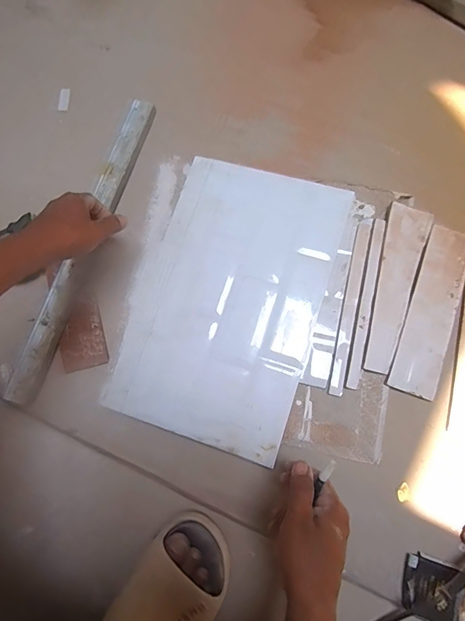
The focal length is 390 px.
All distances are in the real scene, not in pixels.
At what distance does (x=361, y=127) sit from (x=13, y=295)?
622 millimetres

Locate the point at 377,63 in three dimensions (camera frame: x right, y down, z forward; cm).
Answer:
(23.4, -40.0, 63.2)

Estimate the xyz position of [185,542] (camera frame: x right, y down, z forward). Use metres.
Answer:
(-0.057, 0.279, 0.470)

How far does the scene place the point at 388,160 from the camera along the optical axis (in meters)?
0.625

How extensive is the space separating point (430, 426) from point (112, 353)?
460 millimetres

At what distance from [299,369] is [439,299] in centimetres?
22.8

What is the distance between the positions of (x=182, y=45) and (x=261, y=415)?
0.611 meters

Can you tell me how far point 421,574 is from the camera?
1.615 ft

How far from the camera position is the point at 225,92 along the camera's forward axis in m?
0.646

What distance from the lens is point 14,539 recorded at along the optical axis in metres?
0.517

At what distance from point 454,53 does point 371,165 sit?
21.8cm

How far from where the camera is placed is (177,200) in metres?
0.601

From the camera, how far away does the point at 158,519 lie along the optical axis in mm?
519

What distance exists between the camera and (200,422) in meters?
0.529

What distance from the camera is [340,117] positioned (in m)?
0.628

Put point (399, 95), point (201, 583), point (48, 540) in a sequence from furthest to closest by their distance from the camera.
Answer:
1. point (399, 95)
2. point (48, 540)
3. point (201, 583)

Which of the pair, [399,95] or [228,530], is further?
[399,95]

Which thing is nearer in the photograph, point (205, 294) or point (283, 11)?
point (205, 294)

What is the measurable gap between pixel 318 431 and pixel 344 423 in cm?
3.6

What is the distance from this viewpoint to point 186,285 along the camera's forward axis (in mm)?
563

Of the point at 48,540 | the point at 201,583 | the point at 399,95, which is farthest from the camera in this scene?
the point at 399,95

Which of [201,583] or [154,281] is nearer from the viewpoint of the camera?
[201,583]

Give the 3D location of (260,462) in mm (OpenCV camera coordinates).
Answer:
(35, 195, 502)
